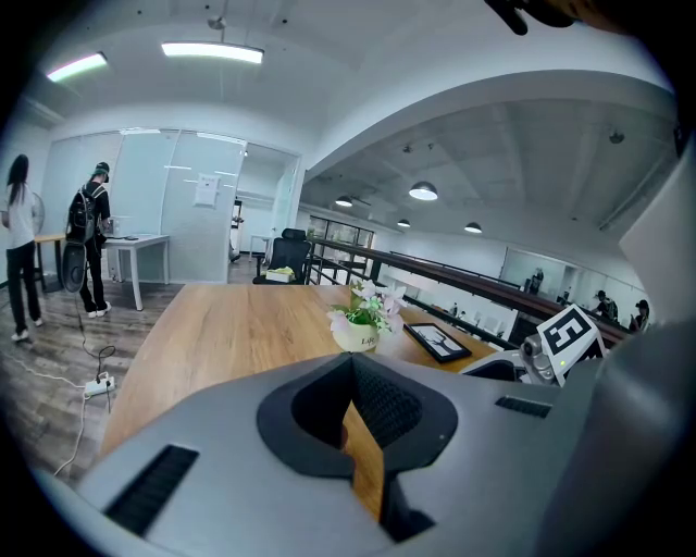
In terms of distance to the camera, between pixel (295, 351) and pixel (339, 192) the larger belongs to pixel (339, 192).
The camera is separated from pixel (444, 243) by 558 cm.
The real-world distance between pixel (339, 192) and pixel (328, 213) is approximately 91 cm.
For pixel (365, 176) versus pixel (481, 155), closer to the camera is pixel (481, 155).
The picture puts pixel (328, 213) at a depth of 598 cm.
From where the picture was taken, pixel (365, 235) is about 660 cm away.
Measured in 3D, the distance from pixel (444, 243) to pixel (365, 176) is 369 cm.
